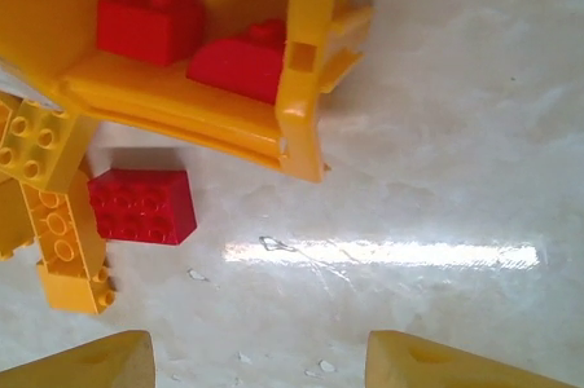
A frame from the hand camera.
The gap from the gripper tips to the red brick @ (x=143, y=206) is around 6.2 inches.
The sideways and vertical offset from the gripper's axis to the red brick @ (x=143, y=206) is 2.1 inches left and 2.0 inches down.
